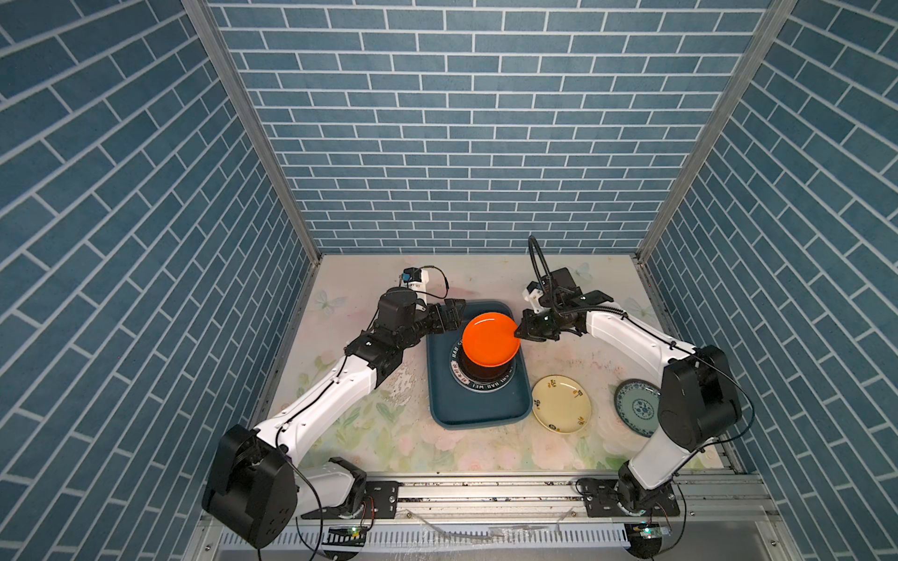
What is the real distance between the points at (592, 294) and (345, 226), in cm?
87.1
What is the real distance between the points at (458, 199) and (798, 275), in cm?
84.8
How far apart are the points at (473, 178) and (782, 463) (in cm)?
100.7
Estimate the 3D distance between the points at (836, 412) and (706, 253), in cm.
46.5
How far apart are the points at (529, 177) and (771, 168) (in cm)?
56.1
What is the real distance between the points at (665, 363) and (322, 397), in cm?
49.2
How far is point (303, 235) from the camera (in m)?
1.205
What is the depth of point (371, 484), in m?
0.770
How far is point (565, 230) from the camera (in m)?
1.207
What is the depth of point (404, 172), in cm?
102.8
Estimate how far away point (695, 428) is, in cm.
46.8
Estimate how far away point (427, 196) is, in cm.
110.1
